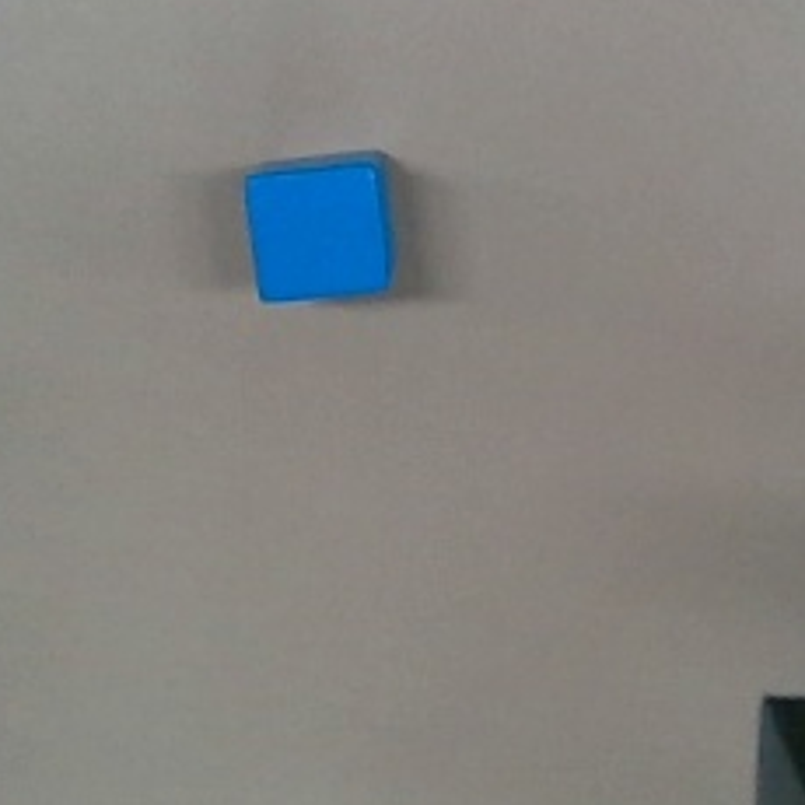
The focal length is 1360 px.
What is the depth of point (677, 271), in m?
0.55
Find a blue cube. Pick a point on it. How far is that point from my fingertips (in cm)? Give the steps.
Where the fingertips would meet: pixel (374, 729), depth ≈ 16.4 cm
Blue cube: pixel (320, 215), depth ≈ 50.6 cm
Forward = object depth - fingertip depth = 50.6 - 16.4 = 34.2 cm
Right of the fingertips ≈ -4.3 cm
Down from the fingertips ≈ -6.8 cm
Straight-line distance = √(forward² + right² + down²) = √(34.2² + (-4.3)² + (-6.8)²) = 35.1 cm
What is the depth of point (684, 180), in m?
0.55
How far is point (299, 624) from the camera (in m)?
0.58
